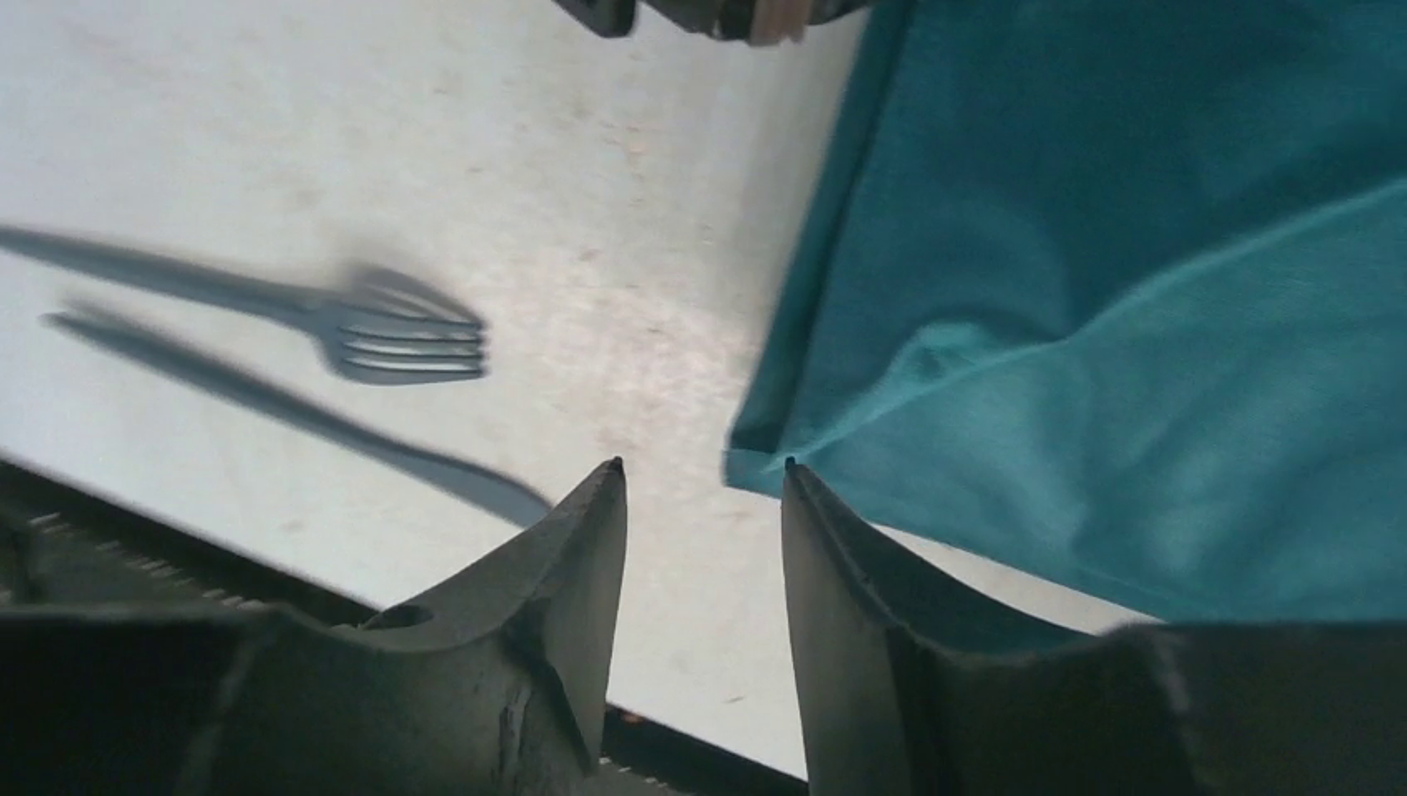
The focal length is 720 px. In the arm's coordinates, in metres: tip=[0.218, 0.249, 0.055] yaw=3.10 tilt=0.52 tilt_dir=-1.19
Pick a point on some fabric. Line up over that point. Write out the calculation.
Fabric: at (1082, 373)
Where the gripper would land: (742, 393)
Error right in the picture ~ 0.080 m
Error up in the picture ~ 0.014 m
Picture right, in the arm's axes = (cos(yaw), sin(yaw)) = (cos(3.10), sin(3.10)) = (-0.999, 0.042)
Picture up, in the arm's axes = (-sin(yaw), cos(yaw)) = (-0.042, -0.999)
Move = error right * picture right + error up * picture up = 0.080 * (-0.999, 0.042) + 0.014 * (-0.042, -0.999) = (-0.081, -0.011) m
Target = tip + move = (0.218, 0.249) + (-0.081, -0.011) = (0.137, 0.238) m
Length of the move = sqrt((-0.081)**2 + (-0.011)**2) = 0.082 m
Lined up before the move (within 0.02 m)? 0.082 >= 0.02, so no
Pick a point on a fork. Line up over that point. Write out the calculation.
Fork: at (394, 332)
Where the gripper would land: (742, 393)
Error right in the picture ~ -0.098 m
Error up in the picture ~ 0.012 m
Picture right, in the arm's axes = (cos(yaw), sin(yaw)) = (cos(3.10), sin(3.10)) = (-0.999, 0.042)
Picture up, in the arm's axes = (-sin(yaw), cos(yaw)) = (-0.042, -0.999)
Move = error right * picture right + error up * picture up = -0.098 * (-0.999, 0.042) + 0.012 * (-0.042, -0.999) = (0.097, -0.016) m
Target = tip + move = (0.218, 0.249) + (0.097, -0.016) = (0.315, 0.233) m
Length of the move = sqrt(0.097**2 + (-0.016)**2) = 0.098 m
Lined up before the move (within 0.02 m)? 0.098 >= 0.02, so no
